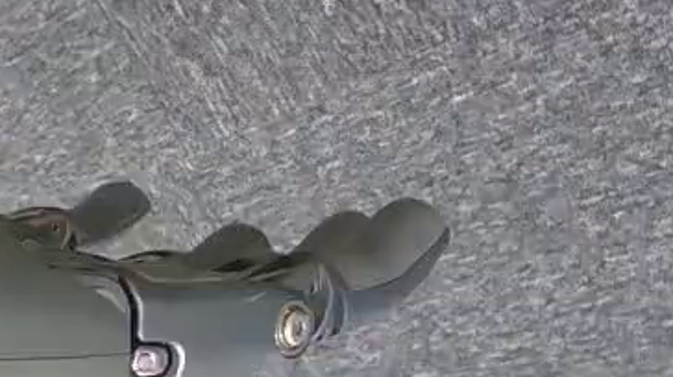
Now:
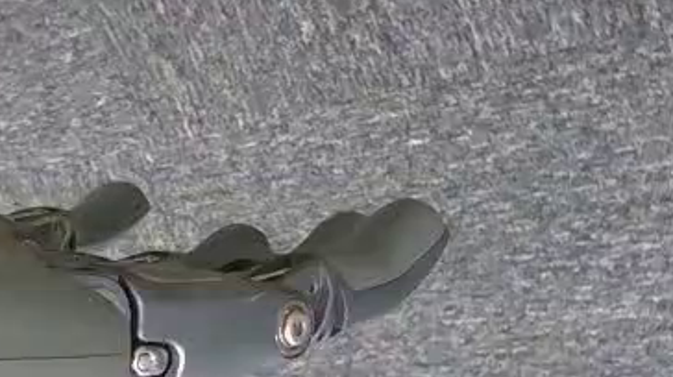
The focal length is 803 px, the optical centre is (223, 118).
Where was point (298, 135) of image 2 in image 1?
[337, 114]
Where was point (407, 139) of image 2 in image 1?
[450, 97]
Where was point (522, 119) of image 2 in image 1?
[566, 53]
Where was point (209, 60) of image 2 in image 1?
[235, 52]
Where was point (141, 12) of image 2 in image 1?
[160, 16]
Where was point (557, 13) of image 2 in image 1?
out of view
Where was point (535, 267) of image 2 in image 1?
[606, 208]
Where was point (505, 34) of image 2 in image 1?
out of view
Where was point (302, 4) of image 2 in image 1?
out of view
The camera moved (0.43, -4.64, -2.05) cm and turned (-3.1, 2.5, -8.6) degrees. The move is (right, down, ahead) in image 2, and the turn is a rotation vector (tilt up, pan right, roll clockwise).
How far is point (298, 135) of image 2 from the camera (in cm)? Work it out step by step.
Same point in image 1: (337, 114)
Lens distortion: small
Corrected for the turn = (337, 114) rotated by (3.1, -2.5, 8.6) degrees = (304, 85)
Disparity in y = 85 - 135 = -50 px
Pixels from centre = 85 - 118 = -33 px
Depth = (focal length · move down - pixels from centre · move ahead) / disparity = (803 · (-4.64) - (-33) · (-2.05)) / (-50) = (-3725.92 - 67.65) / (-50) = -3793.57 / (-50) = 75.9 cm
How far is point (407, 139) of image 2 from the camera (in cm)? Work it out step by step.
Same point in image 1: (450, 97)
Lens distortion: small
Corrected for the turn = (450, 97) rotated by (3.1, -2.5, 8.6) degrees = (417, 85)
Disparity in y = 85 - 139 = -54 px
Pixels from centre = 85 - 118 = -33 px
Depth = (focal length · move down - pixels from centre · move ahead) / disparity = (803 · (-4.64) - (-33) · (-2.05)) / (-54) = (-3725.92 - 67.65) / (-54) = -3793.57 / (-54) = 70.3 cm
